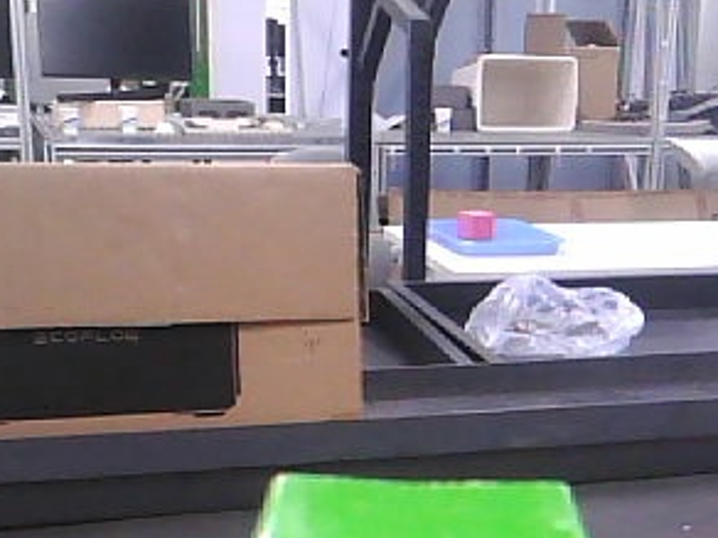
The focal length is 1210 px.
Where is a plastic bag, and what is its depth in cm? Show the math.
Pixel: (529, 318)
Edges: (468, 316), (643, 316)
Apparent size = 643 - 468 = 175 px
Physical size ≈ 26.5 cm
Distance from the camera = focal length × physical size / apparent size = 1210 × 26.5 / 175 = 183.2 cm
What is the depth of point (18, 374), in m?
0.95
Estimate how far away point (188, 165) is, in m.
0.95
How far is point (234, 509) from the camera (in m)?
1.02
